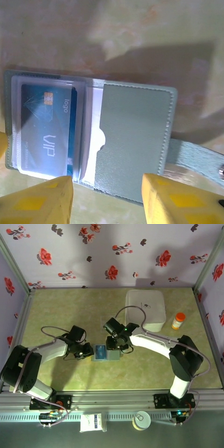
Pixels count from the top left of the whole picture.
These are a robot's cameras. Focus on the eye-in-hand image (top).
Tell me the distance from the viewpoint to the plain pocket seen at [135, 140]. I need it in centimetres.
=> 15.4 centimetres
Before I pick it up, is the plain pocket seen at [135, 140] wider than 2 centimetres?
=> Yes
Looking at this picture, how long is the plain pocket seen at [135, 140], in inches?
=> 4.1 inches
